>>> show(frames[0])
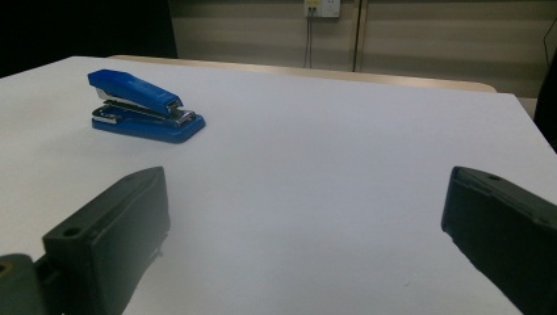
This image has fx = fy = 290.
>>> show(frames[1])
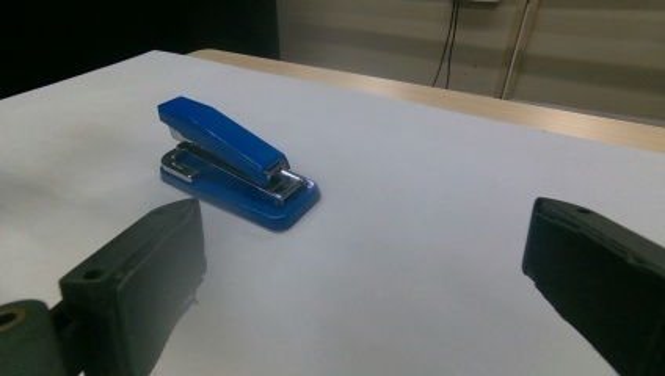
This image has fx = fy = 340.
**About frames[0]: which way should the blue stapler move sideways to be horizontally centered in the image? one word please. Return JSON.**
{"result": "right"}

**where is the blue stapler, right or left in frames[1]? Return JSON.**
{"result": "left"}

